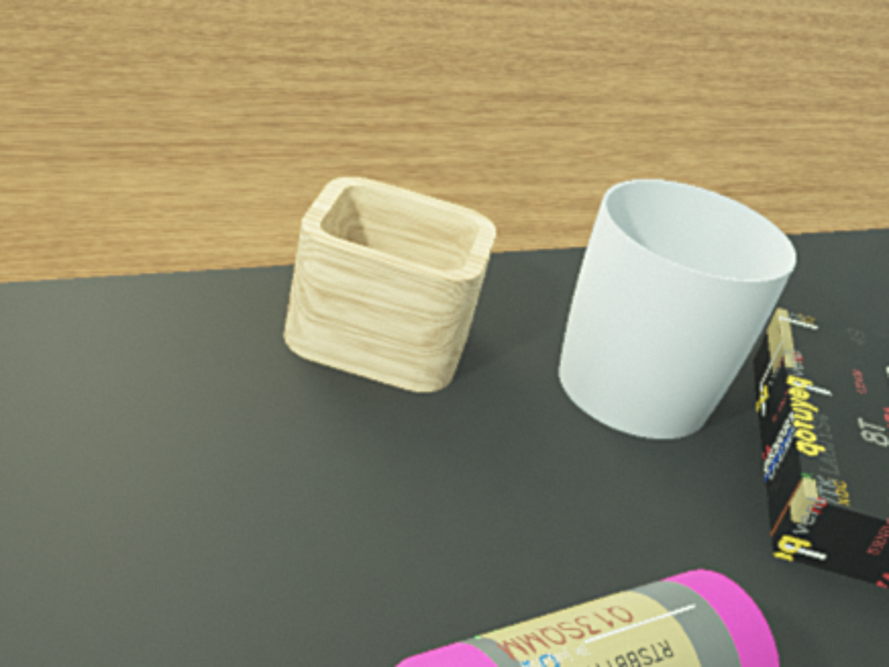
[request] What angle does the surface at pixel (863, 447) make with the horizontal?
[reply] 0°.
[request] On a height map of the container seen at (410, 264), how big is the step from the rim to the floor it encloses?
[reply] 49 millimeters.
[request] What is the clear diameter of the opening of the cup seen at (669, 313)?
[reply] 80 millimeters.
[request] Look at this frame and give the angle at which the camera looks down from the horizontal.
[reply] 32°.
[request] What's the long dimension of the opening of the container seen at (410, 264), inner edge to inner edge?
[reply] 62 millimeters.
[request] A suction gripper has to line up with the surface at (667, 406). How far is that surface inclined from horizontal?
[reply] 83°.
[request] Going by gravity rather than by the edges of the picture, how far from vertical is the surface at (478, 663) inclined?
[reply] 75°.
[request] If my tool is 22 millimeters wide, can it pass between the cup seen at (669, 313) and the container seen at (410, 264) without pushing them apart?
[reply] Yep.
